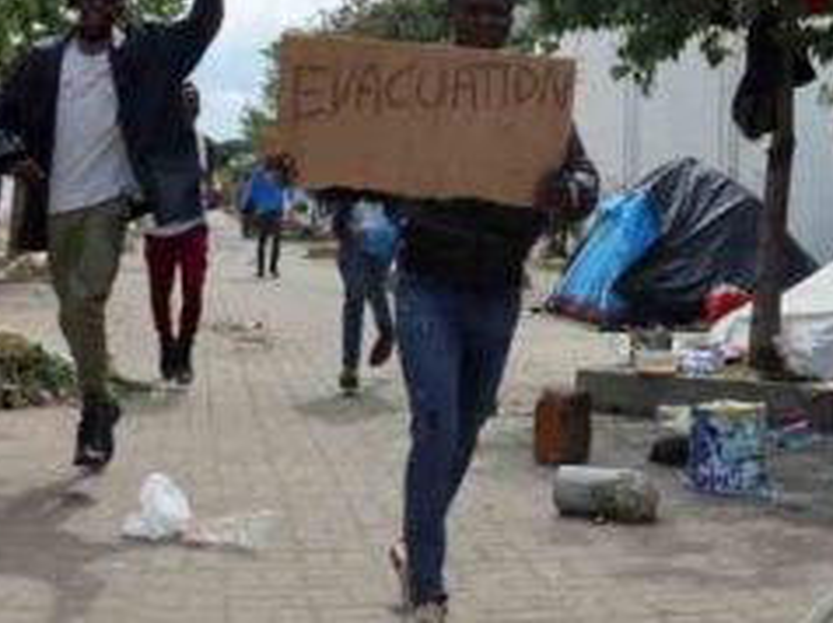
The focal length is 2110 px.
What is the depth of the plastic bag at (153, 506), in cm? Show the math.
Edges: (122, 521), (192, 521)
True size ≈ 24.4 cm
Apparent size = 192 - 122 = 70 px
Depth = focal length × true size / apparent size = 2110 × 24.4 / 70 = 735.5 cm
